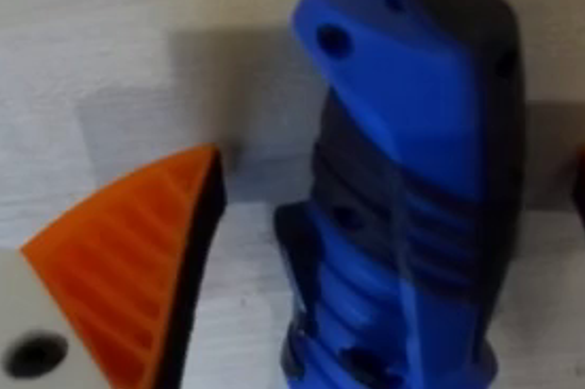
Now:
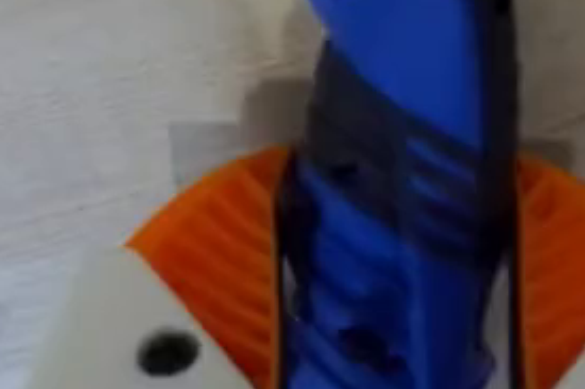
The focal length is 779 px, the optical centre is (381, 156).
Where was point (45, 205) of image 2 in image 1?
[83, 181]
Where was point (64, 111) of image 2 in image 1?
[112, 98]
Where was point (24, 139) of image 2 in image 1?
[68, 119]
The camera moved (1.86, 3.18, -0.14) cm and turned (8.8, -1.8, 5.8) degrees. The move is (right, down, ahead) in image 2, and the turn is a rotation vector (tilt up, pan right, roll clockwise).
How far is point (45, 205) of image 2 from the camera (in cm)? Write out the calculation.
Match in image 1: (83, 181)
Lens distortion: small
Corrected for the turn = (83, 181) rotated by (-8.8, 1.8, -5.8) degrees = (115, 330)
Shift in y = 330 - 205 = 125 px
Pixels from centre = 330 - 156 = 174 px
Depth = (focal length * move down - pixels from centre * move ahead) / shift = (779 * 3.18 - 174 * (-0.14)) / 125 = (2477.22 - (-24.36)) / 125 = 2501.58 / 125 = 20.0 cm
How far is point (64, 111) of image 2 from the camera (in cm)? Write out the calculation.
Match in image 1: (112, 98)
Lens distortion: small
Corrected for the turn = (112, 98) rotated by (-8.8, 1.8, -5.8) degrees = (140, 244)
Shift in y = 244 - 111 = 133 px
Pixels from centre = 244 - 156 = 88 px
Depth = (focal length * move down - pixels from centre * move ahead) / shift = (779 * 3.18 - 88 * (-0.14)) / 133 = (2477.22 - (-12.32)) / 133 = 2489.54 / 133 = 18.7 cm
